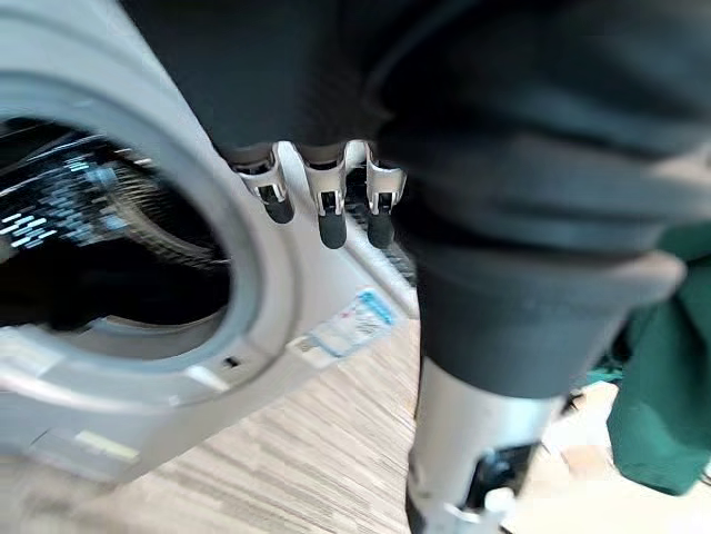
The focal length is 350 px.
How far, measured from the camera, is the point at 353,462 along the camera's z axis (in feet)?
3.721

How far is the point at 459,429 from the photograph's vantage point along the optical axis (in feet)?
0.284

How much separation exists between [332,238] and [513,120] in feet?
0.495

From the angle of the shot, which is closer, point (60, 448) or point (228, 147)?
point (228, 147)

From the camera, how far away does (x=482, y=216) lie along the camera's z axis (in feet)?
0.203

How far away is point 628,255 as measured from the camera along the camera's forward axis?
61mm

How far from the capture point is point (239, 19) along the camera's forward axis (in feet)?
0.163

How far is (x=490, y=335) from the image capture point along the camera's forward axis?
7.1 cm

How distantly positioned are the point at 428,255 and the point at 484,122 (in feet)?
0.088

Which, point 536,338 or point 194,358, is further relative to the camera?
point 194,358

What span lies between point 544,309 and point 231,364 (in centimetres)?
45.7

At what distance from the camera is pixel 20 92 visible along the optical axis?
27.1 centimetres

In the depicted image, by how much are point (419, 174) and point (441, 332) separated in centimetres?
3.5

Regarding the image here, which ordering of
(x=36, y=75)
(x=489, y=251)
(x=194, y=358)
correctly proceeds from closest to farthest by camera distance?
(x=489, y=251), (x=36, y=75), (x=194, y=358)

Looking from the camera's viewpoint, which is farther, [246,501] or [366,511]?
[366,511]

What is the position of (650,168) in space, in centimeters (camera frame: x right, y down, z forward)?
(4.2, -1.7, 5.1)

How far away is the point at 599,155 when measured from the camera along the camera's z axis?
0.050 m

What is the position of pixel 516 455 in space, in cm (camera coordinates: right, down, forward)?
(3.8, 4.1, 8.6)

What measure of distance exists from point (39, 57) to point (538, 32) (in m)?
0.373

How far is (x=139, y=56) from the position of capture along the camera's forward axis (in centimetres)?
26.6

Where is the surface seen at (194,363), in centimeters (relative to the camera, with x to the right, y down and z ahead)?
(-21.8, 9.8, 45.2)

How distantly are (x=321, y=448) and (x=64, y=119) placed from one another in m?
0.982

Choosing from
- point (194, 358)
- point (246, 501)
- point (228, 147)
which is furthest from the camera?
point (246, 501)
